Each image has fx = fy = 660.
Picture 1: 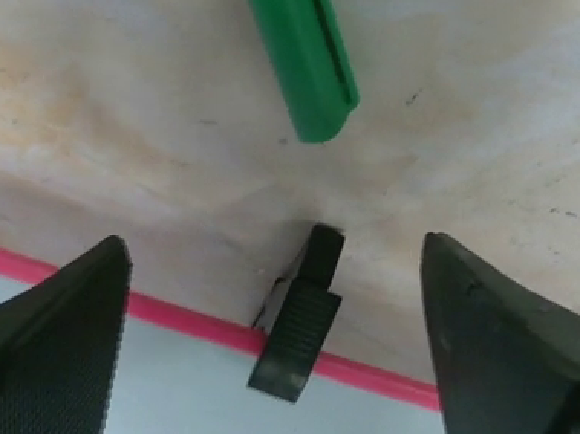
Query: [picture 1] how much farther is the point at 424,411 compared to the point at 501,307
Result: 8.5 centimetres
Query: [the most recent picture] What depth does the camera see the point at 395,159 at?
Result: 15.1 centimetres
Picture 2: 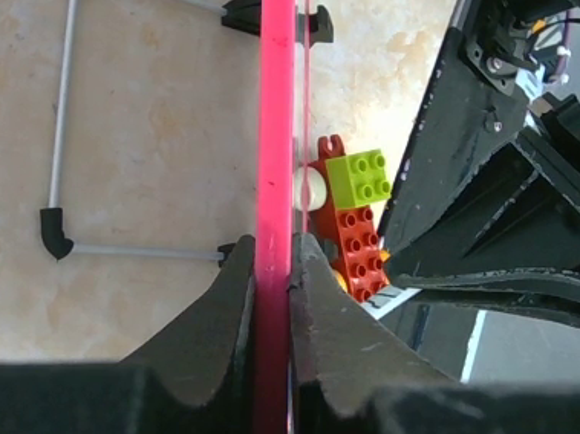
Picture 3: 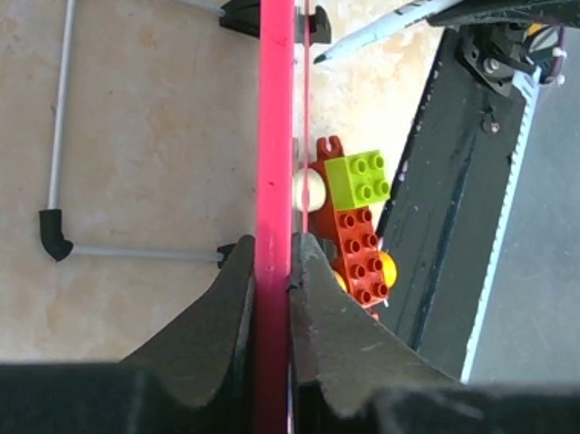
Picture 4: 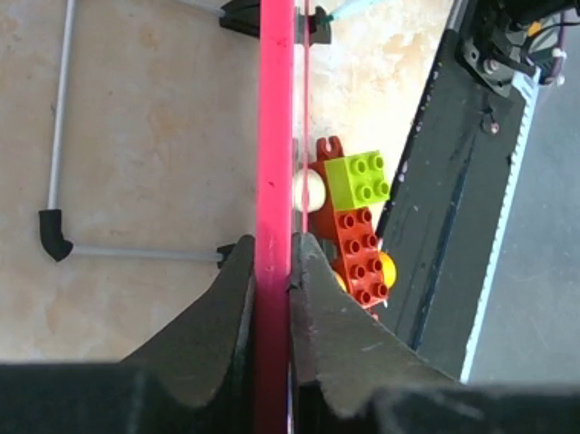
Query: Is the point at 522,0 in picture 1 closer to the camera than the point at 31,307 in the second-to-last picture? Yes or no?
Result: yes
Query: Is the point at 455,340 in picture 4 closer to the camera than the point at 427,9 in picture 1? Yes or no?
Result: no
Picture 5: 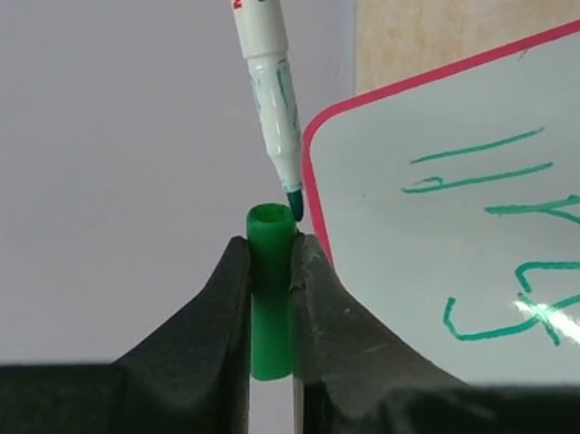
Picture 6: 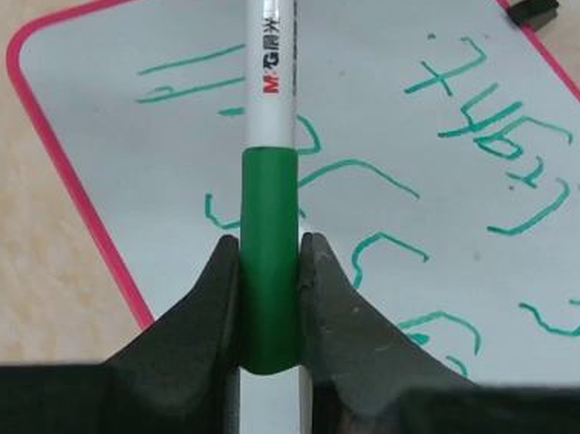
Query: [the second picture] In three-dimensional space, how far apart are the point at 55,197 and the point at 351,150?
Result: 21.3 centimetres
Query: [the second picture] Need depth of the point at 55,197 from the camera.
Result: 32.4 centimetres
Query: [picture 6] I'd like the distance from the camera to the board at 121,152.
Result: 28.9 centimetres
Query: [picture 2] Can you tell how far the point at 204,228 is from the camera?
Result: 37.9 centimetres
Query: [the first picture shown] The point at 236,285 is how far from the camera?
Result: 20.4 centimetres
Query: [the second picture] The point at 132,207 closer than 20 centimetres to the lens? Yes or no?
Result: no
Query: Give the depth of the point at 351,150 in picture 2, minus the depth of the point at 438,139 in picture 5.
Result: 14.8 centimetres
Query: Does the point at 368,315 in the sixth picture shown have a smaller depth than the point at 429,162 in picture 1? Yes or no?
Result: yes
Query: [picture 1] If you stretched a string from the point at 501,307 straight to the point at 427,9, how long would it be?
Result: 5.6 centimetres
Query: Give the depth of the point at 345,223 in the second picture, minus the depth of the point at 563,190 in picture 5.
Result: 12.3 centimetres
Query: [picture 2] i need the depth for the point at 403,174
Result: 49.2 centimetres
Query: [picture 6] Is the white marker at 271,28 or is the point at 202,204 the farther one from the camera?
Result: the point at 202,204
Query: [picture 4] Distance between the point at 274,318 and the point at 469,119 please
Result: 48.7 centimetres
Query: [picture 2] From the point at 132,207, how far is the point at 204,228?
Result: 4.6 centimetres
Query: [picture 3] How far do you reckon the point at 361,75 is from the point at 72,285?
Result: 25.8 centimetres
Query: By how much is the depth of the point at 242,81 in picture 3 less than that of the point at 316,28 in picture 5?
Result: 39.4 centimetres
